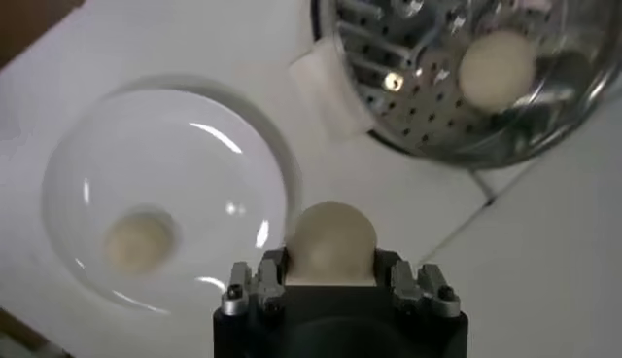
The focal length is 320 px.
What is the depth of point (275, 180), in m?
0.455
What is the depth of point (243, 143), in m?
0.439
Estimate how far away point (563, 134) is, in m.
0.302
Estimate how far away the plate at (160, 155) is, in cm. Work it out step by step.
Actual span: about 32.5 cm
Edge pixels: (72, 273), (247, 123)
Span in the image = sqrt((247 - 72)^2 + (273 - 123)^2) = 230 px
Distance from the camera = focal length * actual span / span in the image = 320 * 32.5 / 230 = 45.2 cm
